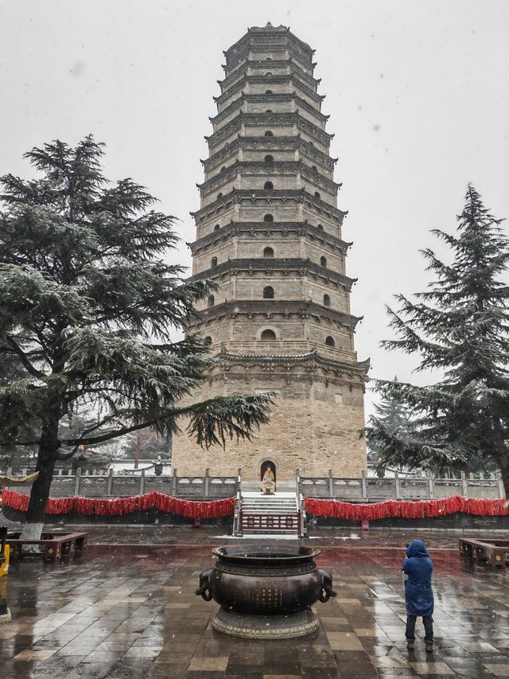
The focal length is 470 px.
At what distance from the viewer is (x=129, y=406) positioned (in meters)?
12.9

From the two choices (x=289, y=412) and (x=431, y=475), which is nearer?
(x=431, y=475)

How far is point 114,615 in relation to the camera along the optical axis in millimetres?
6613

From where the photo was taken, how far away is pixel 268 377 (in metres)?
23.5

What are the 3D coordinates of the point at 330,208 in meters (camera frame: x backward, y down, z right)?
(-28.27, -7.90, 4.57)

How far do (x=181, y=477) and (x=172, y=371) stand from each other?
10.5 metres

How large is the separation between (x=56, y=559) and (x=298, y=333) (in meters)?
16.1

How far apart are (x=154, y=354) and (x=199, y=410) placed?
1.88 meters

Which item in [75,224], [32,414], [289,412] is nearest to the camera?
[32,414]

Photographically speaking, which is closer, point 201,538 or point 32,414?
point 32,414

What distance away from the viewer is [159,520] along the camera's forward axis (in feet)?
60.3

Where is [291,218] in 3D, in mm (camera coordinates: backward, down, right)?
(-26578, -6841, 2093)

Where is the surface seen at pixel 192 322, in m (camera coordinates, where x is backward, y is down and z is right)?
(-26.11, -0.93, -3.47)

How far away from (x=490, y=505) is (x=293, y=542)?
890 cm

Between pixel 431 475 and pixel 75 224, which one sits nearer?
pixel 75 224

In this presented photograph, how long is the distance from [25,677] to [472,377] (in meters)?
12.7

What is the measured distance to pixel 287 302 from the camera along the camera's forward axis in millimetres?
24391

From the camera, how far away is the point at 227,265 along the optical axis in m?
25.3

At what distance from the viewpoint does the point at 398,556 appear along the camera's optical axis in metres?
12.1

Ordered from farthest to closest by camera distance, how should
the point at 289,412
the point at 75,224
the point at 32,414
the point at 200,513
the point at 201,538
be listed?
the point at 289,412 > the point at 200,513 > the point at 201,538 > the point at 75,224 > the point at 32,414

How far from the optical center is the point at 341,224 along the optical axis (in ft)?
95.0

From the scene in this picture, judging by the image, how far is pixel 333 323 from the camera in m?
25.7

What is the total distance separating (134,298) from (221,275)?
556 inches
